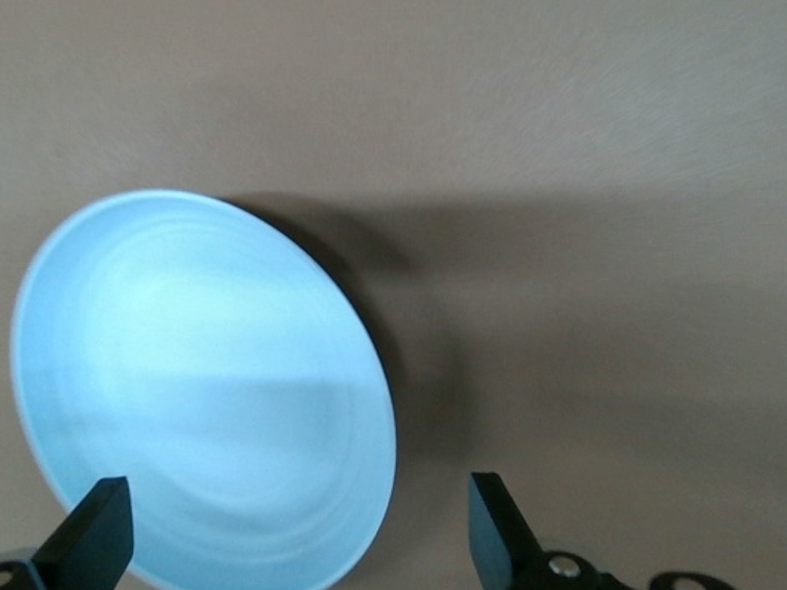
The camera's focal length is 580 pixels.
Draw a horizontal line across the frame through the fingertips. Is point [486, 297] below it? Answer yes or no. No.
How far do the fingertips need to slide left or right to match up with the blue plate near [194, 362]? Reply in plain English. The horizontal offset in the image from the tool tip to the blue plate is 5.7 centimetres left.
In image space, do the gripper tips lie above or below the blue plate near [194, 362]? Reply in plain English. The gripper tips appear below the blue plate near [194, 362] in the image.
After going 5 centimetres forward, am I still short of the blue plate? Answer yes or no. Yes
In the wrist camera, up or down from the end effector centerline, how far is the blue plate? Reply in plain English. The up/down move of the end effector in its own frame that lines it up with the blue plate is 0.5 centimetres up.
